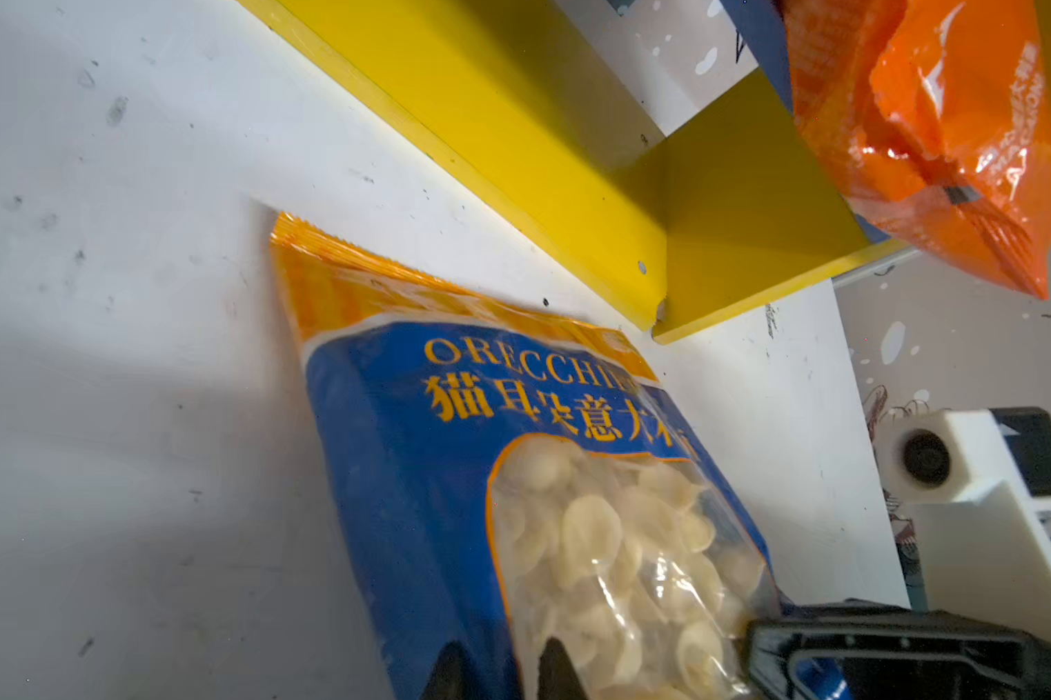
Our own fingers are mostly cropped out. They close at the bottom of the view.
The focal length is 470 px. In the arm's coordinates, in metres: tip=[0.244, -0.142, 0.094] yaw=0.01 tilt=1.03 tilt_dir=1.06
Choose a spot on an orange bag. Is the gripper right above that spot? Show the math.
Orange bag: at (924, 118)
Spot straight below the gripper: (496, 663)
Offset right in the image ≈ 0.106 m
Offset up in the image ≈ 0.144 m
Image right, in the arm's axes = (cos(yaw), sin(yaw)) = (cos(0.01), sin(0.01)) = (1.000, 0.010)
Image up, in the arm's axes = (-sin(yaw), cos(yaw)) = (-0.010, 1.000)
Move = offset right * image right + offset up * image up = 0.106 * (1.000, 0.010) + 0.144 * (-0.010, 1.000) = (0.105, 0.145) m
New position = tip + move = (0.244, -0.142) + (0.105, 0.145) = (0.349, 0.003) m
Length of the move = sqrt(0.105^2 + 0.145^2) = 0.179 m
Lined up (within 0.02 m)? 0.179 >= 0.02, so no
